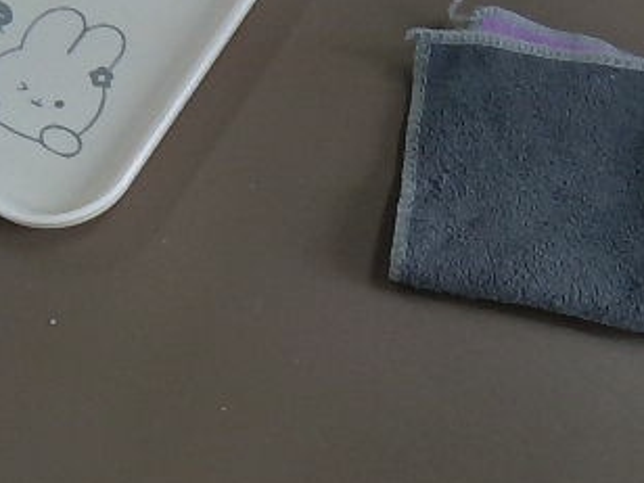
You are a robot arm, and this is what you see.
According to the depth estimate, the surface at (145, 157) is 15.3 in from the camera.
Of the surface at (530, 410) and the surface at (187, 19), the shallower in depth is the surface at (530, 410).
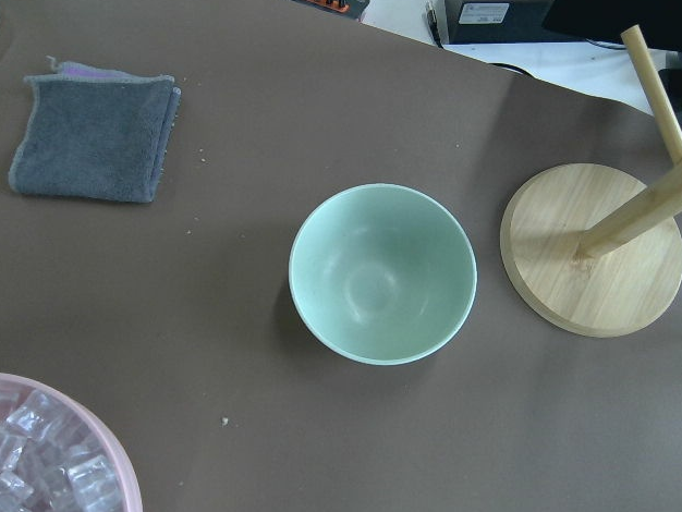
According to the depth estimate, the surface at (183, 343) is 15.8 in from the camera.
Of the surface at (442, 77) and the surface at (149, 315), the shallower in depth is the surface at (149, 315).
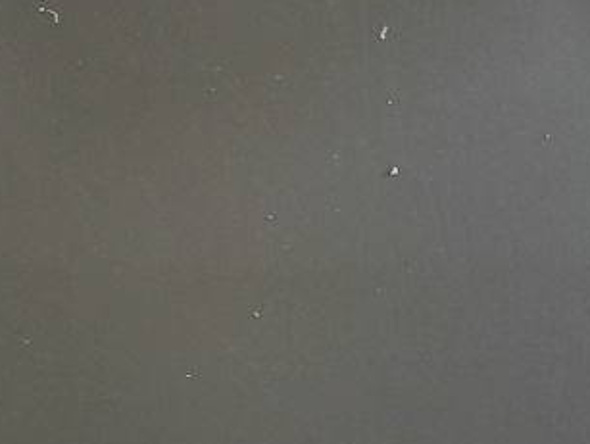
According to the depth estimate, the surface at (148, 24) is 17.0 in from the camera.
